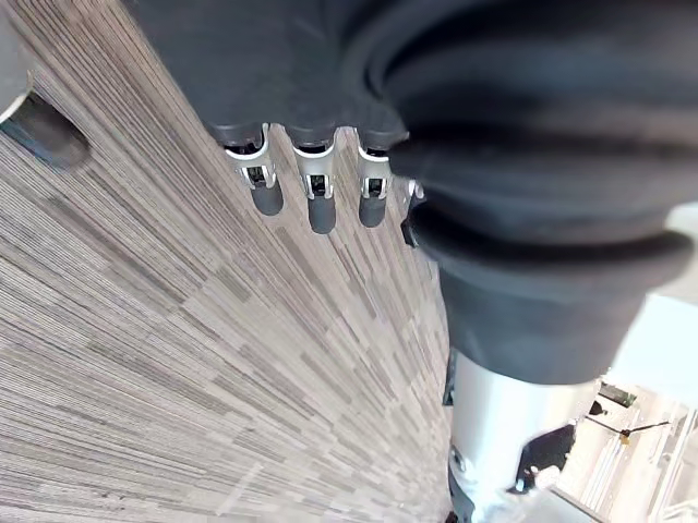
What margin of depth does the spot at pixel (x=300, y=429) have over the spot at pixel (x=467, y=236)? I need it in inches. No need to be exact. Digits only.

42

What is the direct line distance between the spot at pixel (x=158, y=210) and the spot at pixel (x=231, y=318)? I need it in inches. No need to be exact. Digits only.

12

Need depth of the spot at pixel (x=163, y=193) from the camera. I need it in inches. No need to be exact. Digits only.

22

